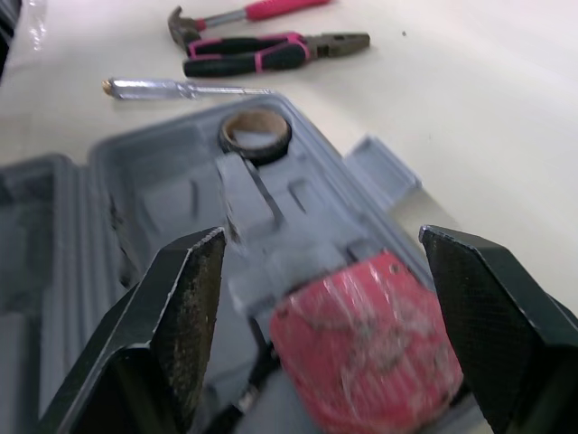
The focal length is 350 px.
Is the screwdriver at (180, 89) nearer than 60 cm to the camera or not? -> Yes.
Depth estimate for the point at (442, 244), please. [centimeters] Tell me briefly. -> 9.1 cm from the camera.
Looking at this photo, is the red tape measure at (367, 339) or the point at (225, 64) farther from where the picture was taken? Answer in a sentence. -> I'd go with the point at (225, 64).
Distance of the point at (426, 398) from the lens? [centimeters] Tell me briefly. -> About 10.8 cm.
